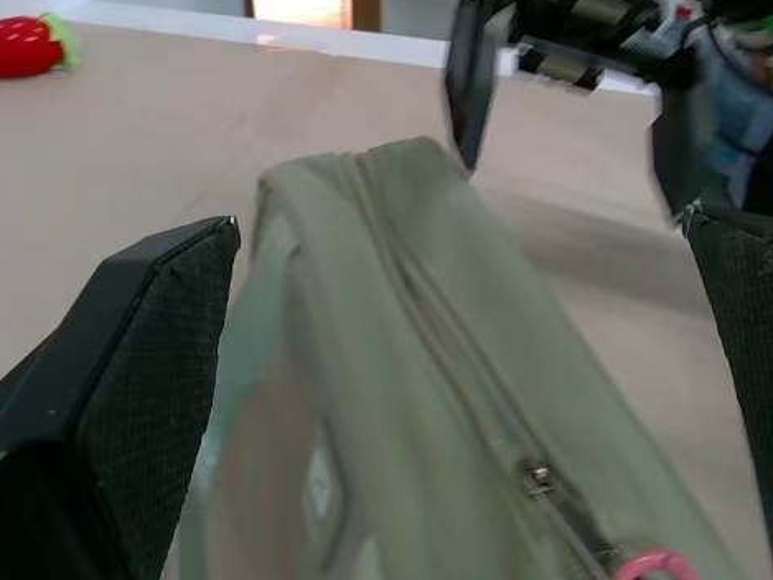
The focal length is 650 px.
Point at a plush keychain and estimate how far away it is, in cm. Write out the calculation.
Pixel: (18, 46)
Opposite edges: (7, 18), (17, 76)
Size in the image = sqrt((17 - 7)^2 + (76 - 18)^2) = 59 px
Real size ≈ 6.2 cm
Depth = focal length * real size / size in the image = 650 * 6.2 / 59 = 68.3 cm
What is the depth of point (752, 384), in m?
0.083
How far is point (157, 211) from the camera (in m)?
0.471
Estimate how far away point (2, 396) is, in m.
0.060
